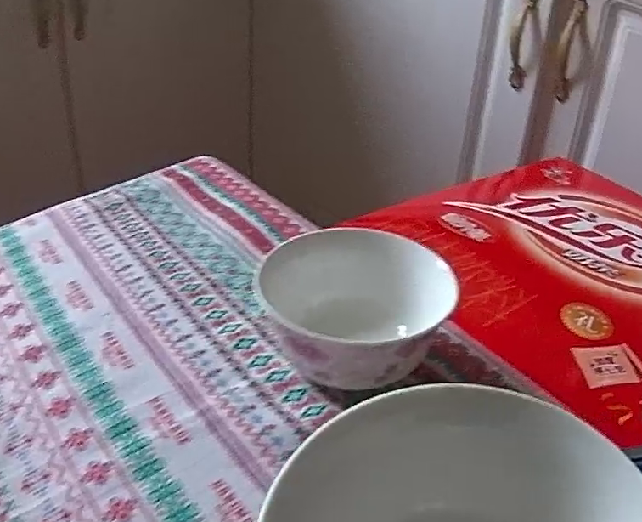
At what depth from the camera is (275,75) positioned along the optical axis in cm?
117.6

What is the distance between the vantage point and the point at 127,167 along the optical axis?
114.8cm

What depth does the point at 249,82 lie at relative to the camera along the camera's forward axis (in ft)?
4.07

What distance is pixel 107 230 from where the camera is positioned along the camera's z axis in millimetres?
486

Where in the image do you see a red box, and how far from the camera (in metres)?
[608,301], 0.448 metres

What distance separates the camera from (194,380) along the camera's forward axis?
352 millimetres

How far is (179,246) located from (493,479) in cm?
35.1

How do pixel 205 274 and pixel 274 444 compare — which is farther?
pixel 205 274

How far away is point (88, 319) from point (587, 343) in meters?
0.34

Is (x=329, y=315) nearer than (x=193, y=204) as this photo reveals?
Yes

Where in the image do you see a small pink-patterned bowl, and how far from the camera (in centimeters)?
(357,305), 38.8 centimeters

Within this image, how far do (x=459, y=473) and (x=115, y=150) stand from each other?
107.1 cm

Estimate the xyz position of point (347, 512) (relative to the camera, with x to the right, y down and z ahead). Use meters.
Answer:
(0.006, 0.063, 0.150)

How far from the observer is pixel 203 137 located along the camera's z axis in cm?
123.4

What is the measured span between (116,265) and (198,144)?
82.9cm

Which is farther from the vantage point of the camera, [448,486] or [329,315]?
[329,315]

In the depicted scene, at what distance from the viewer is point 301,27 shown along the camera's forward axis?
107.3 cm

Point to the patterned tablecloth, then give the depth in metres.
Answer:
(73, 352), 0.370 metres

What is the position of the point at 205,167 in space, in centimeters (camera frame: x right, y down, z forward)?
(-10.6, -8.8, 57.4)

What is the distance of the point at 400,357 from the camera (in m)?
0.32
